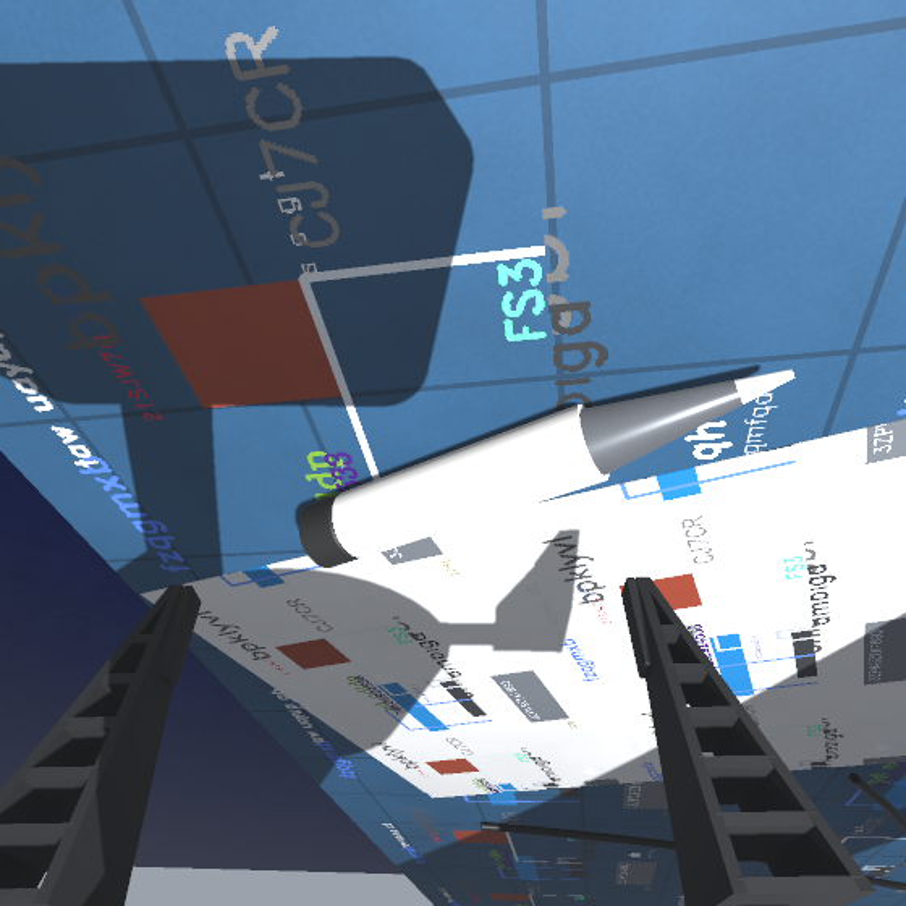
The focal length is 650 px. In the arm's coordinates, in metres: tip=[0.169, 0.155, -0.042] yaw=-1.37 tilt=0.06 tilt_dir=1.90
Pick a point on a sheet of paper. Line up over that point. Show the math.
Sheet of paper: pixel (546, 638)
Going straight down, the gripper lands at: (416, 532)
Offset right in the picture ≈ 0.035 m
Offset up in the picture ≈ -0.077 m
Picture right, in the arm's axes = (cos(yaw), sin(yaw)) = (cos(-1.37), sin(-1.37)) = (0.199, -0.980)
Picture up, in the arm's axes = (-sin(yaw), cos(yaw)) = (0.980, 0.199)
Move = offset right × picture right + offset up × picture up = 0.035 × (0.199, -0.980) + (-0.077) × (0.980, 0.199) = (-0.068, -0.050) m
Goal = tip + move = (0.169, 0.155) + (-0.068, -0.050) = (0.101, 0.105) m
Length of the move = √((-0.068)² + (-0.050)²) = 0.084 m
Already lined up (within 0.02 m)? 0.084 ≥ 0.02, so no
